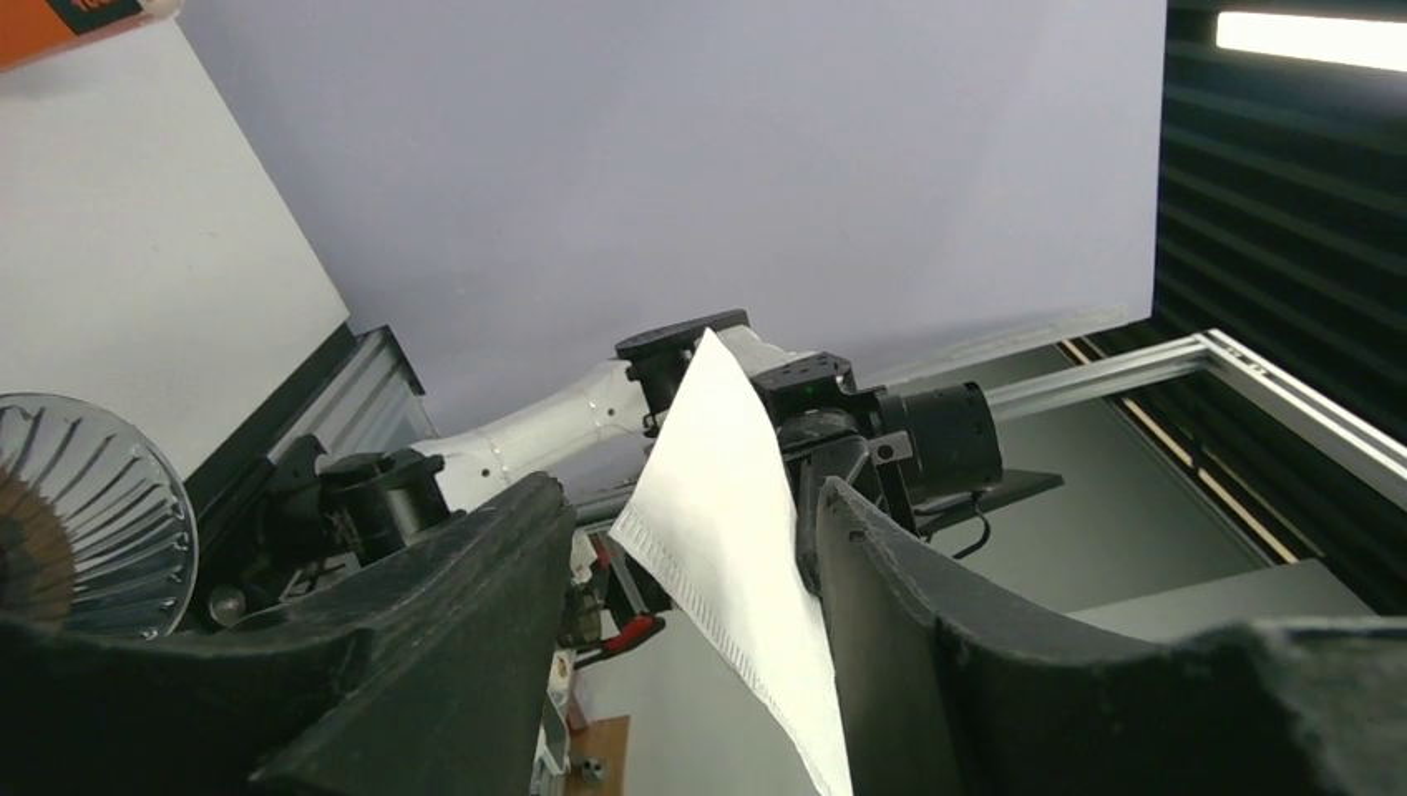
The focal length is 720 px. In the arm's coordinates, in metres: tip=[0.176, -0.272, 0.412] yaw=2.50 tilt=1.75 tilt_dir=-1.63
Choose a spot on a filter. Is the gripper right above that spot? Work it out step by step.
Filter: pixel (95, 506)
Where the gripper would land: (655, 495)
Offset right in the picture ≈ -0.015 m
Offset up in the picture ≈ 0.134 m
Picture right, in the arm's axes = (cos(yaw), sin(yaw)) = (cos(2.50), sin(2.50)) = (-0.801, 0.598)
Picture up, in the arm's axes = (-sin(yaw), cos(yaw)) = (-0.598, -0.801)
Move = offset right × picture right + offset up × picture up = -0.015 × (-0.801, 0.598) + 0.134 × (-0.598, -0.801) = (-0.068, -0.116) m
Target = tip + move = (0.176, -0.272) + (-0.068, -0.116) = (0.108, -0.388) m
Distance to move = √((-0.068)² + (-0.116)²) = 0.134 m
Lined up (within 0.02 m)? 0.134 ≥ 0.02, so no
